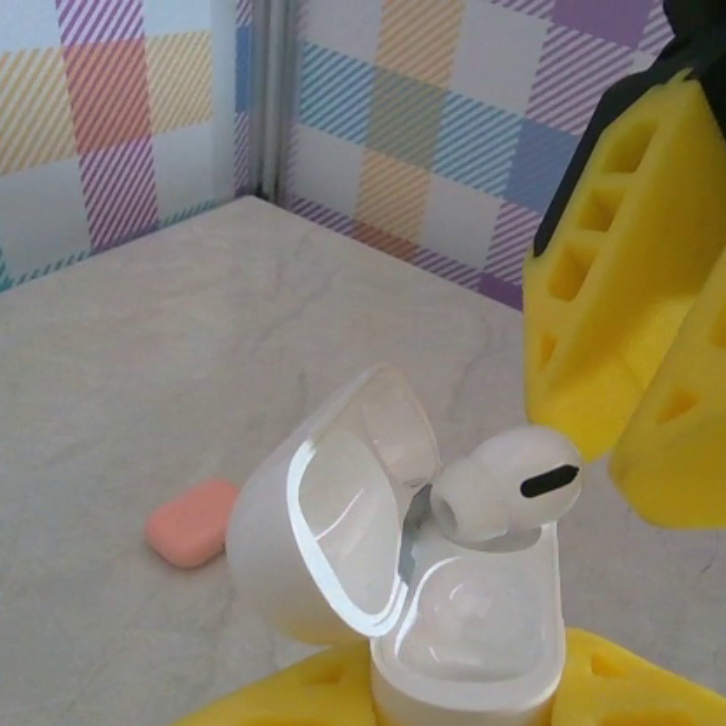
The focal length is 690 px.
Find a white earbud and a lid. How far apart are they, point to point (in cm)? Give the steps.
White earbud: at (519, 484), depth ≈ 9.7 cm
Lid: at (328, 585), depth ≈ 6.5 cm
Offset across the image ≈ 2.2 cm
Depth offset = 9.7 − 6.5 = 3.2 cm
Total distance = √(offset across the image² + depth offset²) = √(2.2² + 3.2²) = 3.9 cm
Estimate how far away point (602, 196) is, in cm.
11.8
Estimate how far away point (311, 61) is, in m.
0.758
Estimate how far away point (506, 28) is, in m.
0.660
